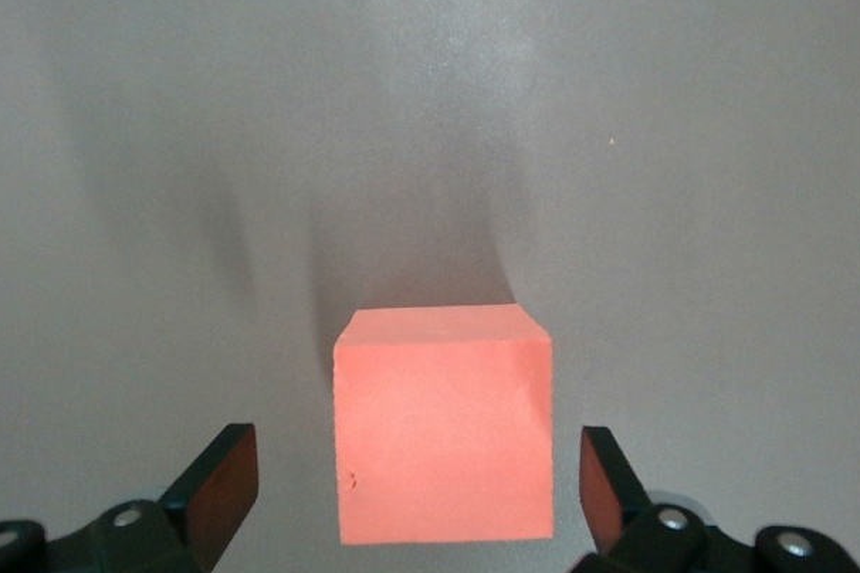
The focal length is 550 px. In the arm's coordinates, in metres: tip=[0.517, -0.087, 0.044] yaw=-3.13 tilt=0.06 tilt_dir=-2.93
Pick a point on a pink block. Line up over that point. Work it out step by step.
Pink block: pixel (443, 389)
Spot straight below the gripper: (418, 457)
Offset right in the image ≈ 0.008 m
Offset up in the image ≈ 0.023 m
Image right, in the arm's axes = (cos(yaw), sin(yaw)) = (cos(-3.13), sin(-3.13)) = (-1.000, -0.012)
Image up, in the arm's axes = (-sin(yaw), cos(yaw)) = (0.012, -1.000)
Move = offset right × image right + offset up × image up = 0.008 × (-1.000, -0.012) + 0.023 × (0.012, -1.000) = (-0.008, -0.023) m
New position = tip + move = (0.517, -0.087) + (-0.008, -0.023) = (0.509, -0.110) m
Length of the move = √((-0.008)² + (-0.023)²) = 0.024 m
Lined up before moving (within 0.02 m)? 0.024 ≥ 0.02, so no
